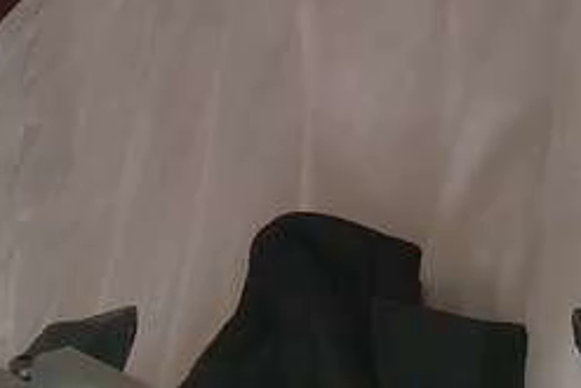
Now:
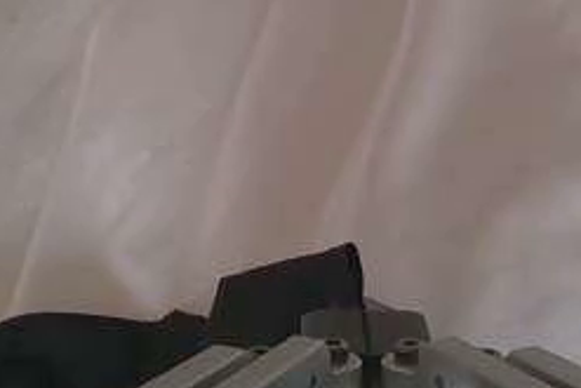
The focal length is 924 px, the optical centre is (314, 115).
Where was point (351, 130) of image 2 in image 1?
[556, 13]
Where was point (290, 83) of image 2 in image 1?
out of view
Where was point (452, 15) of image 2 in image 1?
out of view
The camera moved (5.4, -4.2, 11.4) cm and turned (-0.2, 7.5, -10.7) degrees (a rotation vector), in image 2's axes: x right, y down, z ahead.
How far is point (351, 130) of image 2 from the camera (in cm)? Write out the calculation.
Match in image 1: (556, 13)
Lens distortion: small
Corrected for the turn = (556, 13) rotated by (0.2, -7.5, 10.7) degrees = (446, 47)
Disparity in x = 446 − 351 = 95 px
Pixels from centre = 446 − 314 = 132 px
Depth = (focal length × move right − pixels from centre × move ahead) ÷ disparity = (924 × 5.4 − 132 × 11.4) ÷ 95 = (4989.6 − 1504.8) ÷ 95 = 3484.8 ÷ 95 = 36.7 cm
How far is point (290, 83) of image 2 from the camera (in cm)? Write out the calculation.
Match in image 1: out of view, so can't triangulate
Depth by eye ≈ 42.7 cm
